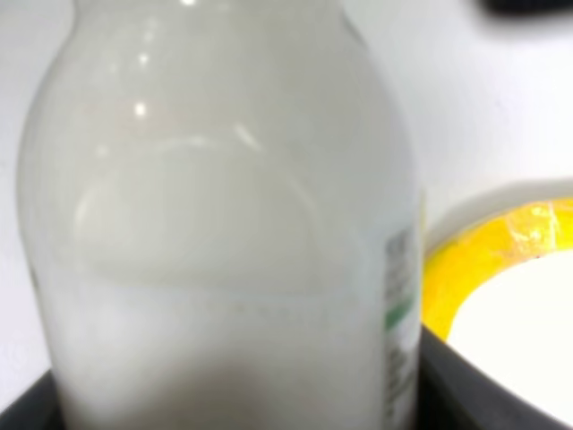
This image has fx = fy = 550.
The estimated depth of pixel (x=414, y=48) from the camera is 11.8 in.
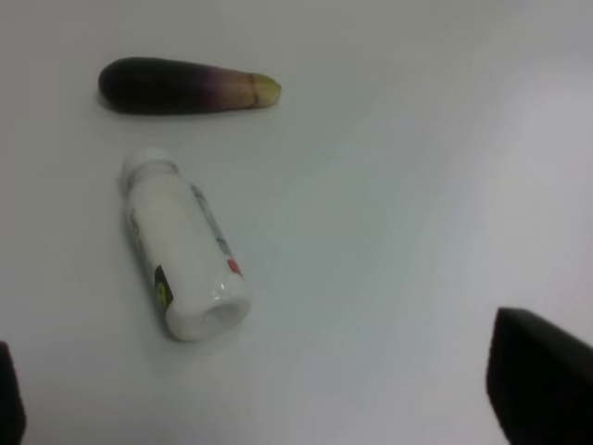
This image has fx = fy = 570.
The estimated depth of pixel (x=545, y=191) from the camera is 18.5 in.
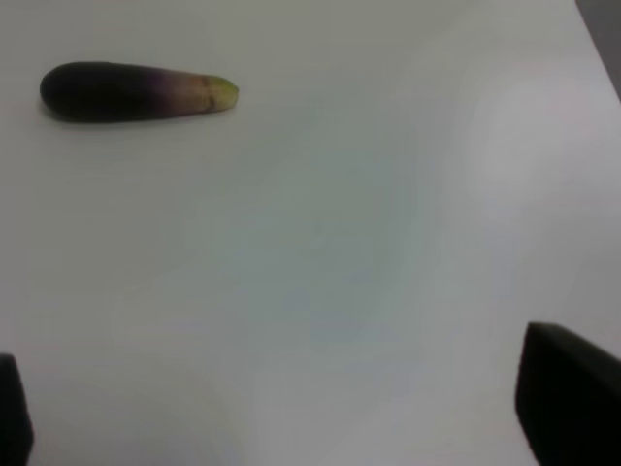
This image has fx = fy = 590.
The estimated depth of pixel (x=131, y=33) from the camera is 22.0 in.
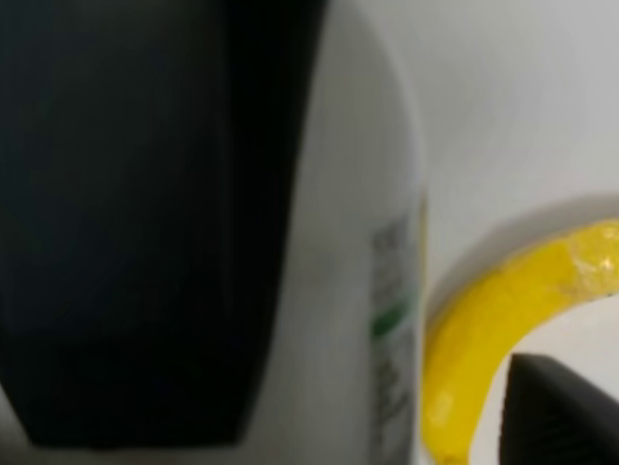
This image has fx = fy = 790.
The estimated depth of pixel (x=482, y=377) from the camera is 11.8 in.
